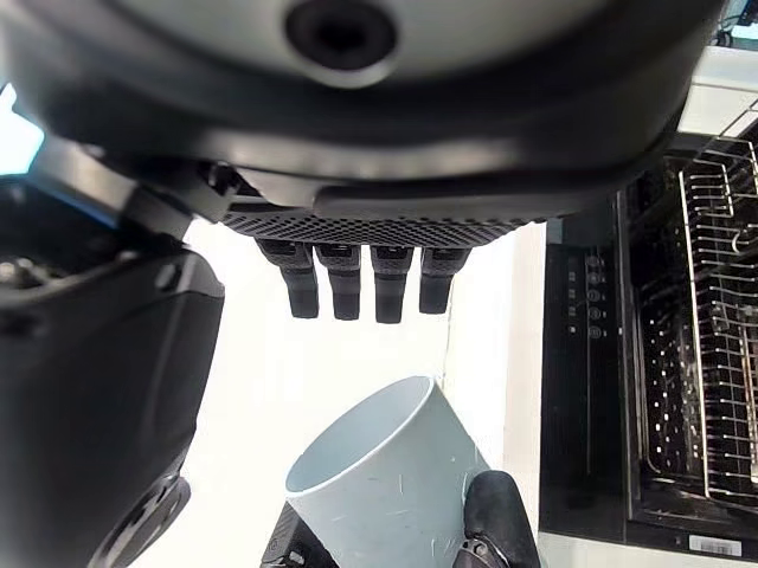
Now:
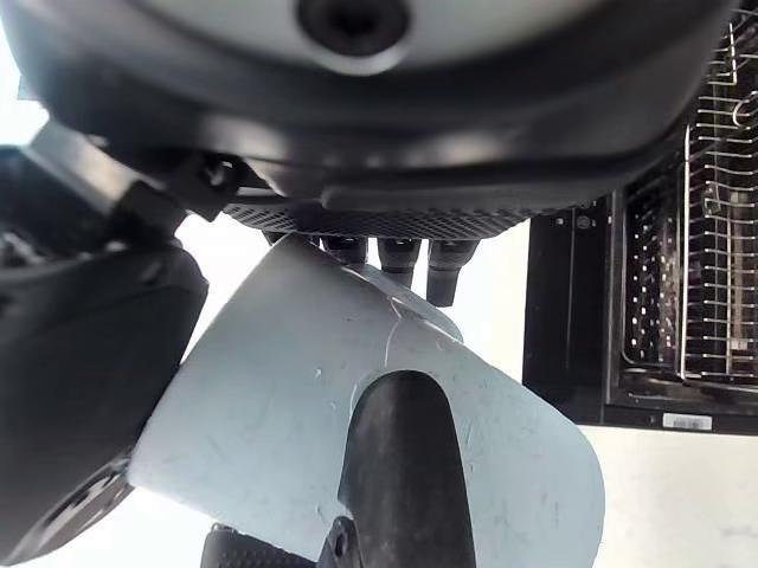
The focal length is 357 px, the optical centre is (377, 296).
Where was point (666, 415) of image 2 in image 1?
[692, 537]
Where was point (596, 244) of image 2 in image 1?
[609, 352]
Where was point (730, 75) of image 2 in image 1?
[726, 208]
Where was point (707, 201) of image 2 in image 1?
[715, 320]
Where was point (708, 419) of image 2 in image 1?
[738, 544]
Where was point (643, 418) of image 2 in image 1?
[668, 538]
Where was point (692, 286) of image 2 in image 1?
[709, 400]
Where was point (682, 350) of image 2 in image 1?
[705, 467]
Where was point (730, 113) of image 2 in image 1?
[729, 240]
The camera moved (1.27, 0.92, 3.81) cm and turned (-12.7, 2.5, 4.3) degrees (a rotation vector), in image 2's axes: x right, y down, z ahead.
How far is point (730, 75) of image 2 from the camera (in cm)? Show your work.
Match in image 1: (726, 208)
Lens distortion: too large to triangulate
Estimated depth ~ 44.3 cm
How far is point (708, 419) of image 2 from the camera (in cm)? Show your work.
Match in image 1: (738, 544)
Lens distortion: too large to triangulate
Estimated depth ~ 37.4 cm
